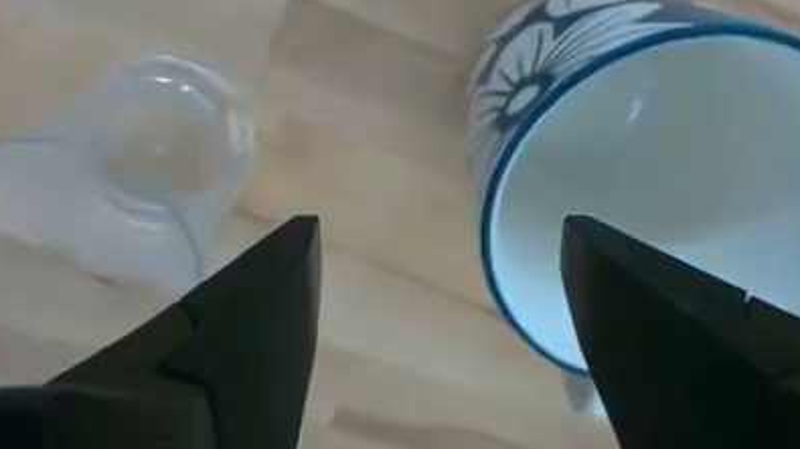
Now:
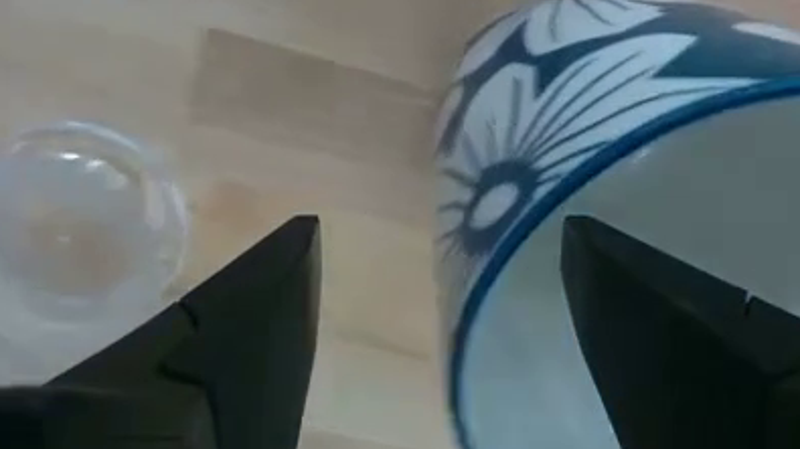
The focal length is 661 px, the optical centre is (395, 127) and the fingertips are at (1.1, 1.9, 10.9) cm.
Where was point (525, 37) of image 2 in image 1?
[547, 6]
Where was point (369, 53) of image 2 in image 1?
[417, 24]
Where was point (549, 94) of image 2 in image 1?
[564, 36]
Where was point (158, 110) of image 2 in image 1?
[244, 53]
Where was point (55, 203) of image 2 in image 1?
[151, 120]
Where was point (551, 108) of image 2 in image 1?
[565, 42]
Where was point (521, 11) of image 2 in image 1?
out of view
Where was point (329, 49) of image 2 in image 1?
[386, 18]
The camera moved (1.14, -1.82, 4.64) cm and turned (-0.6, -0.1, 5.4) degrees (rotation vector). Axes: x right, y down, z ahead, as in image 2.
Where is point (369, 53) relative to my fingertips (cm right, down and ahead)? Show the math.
In image 1: (417, 24)
Lens distortion: small
Corrected for the turn = (417, 24) rotated by (0.6, 0.1, -5.4) degrees = (408, 15)
Disparity in x = 408 - 369 = 39 px
Pixels from centre = 408 - 395 = 13 px
Depth = (focal length * move right - pixels from centre * move ahead) / disparity = (661 * 1.14 - 13 * 4.64) / 39 = (753.54 - 60.32) / 39 = 693.22 / 39 = 17.8 cm
Right of the camera = (x - centre x) * depth / focal length = (369 - 395) * 17.8 / 661 = -0.7 cm
Down from the camera = (y - centre y) * depth / focal length = (53 - 127) * 17.8 / 661 = -2.0 cm
Offset = (right, down, depth) - fingertips = (-0.7, -2.0, 17.8) - (1.1, 1.9, 10.9) = (-1.8, -3.9, 6.9) cm
Between the fingers? no
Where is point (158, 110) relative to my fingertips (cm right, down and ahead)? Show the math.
In image 1: (244, 53)
Lens distortion: small
Corrected for the turn = (244, 53) rotated by (0.6, 0.1, -5.4) degrees = (238, 61)
Disparity in x = 238 - 158 = 80 px
Pixels from centre = 238 - 395 = -157 px
Depth = (focal length * move right - pixels from centre * move ahead) / disparity = (661 * 1.14 - (-157) * 4.64) / 80 = (753.54 - (-728.48)) / 80 = 1482.02 / 80 = 18.5 cm
Right of the camera = (x - centre x) * depth / focal length = (158 - 395) * 18.5 / 661 = -6.6 cm
Down from the camera = (y - centre y) * depth / focal length = (110 - 127) * 18.5 / 661 = -0.5 cm
Offset = (right, down, depth) - fingertips = (-6.6, -0.5, 18.5) - (1.1, 1.9, 10.9) = (-7.7, -2.4, 7.6) cm
Between the fingers? no
